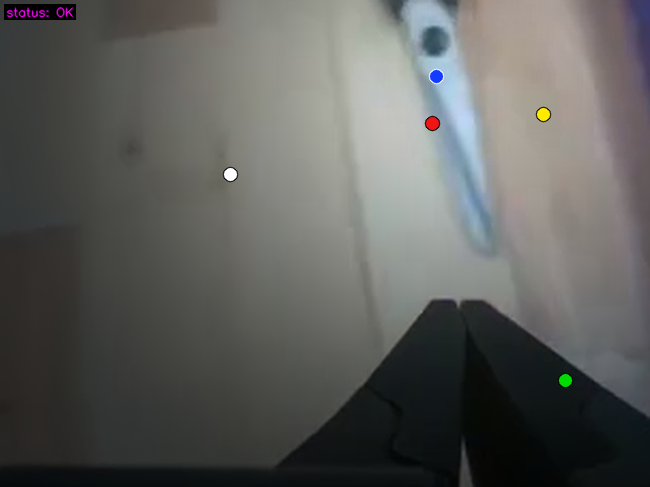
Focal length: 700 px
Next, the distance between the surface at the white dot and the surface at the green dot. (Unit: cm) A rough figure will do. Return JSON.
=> {"answer_cm": 18}
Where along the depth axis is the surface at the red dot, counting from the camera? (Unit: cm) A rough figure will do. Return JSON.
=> {"answer_cm": 24}
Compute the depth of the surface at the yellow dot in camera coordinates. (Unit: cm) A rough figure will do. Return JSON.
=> {"answer_cm": 24}
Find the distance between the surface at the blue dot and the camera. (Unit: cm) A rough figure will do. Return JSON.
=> {"answer_cm": 24}
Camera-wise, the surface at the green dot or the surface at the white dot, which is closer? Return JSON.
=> {"answer": "surface at the green dot"}
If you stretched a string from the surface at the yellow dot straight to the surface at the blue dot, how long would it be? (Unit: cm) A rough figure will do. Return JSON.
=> {"answer_cm": 4}
